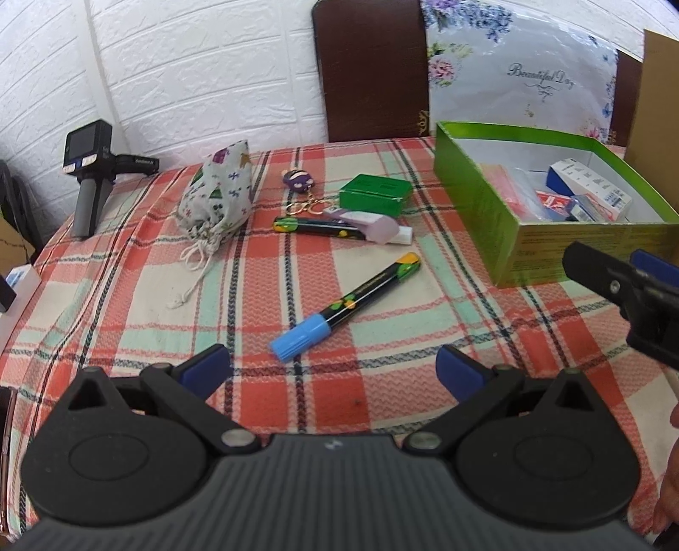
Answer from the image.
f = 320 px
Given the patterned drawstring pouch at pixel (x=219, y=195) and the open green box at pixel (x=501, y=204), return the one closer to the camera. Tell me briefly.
Looks like the open green box.
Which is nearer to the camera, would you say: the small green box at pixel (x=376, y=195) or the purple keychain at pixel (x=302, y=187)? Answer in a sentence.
The small green box is nearer the lens.
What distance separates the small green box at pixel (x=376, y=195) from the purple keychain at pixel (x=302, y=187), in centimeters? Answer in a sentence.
I get 11.0 centimeters.
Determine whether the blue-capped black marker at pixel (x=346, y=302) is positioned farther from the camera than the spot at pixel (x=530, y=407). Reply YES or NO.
YES
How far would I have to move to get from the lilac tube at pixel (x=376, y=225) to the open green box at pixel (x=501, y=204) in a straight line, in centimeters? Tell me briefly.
Looks like 10.4 centimeters.
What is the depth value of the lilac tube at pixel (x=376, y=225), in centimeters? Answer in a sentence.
The camera is 26.0 centimeters from the lilac tube at pixel (x=376, y=225).
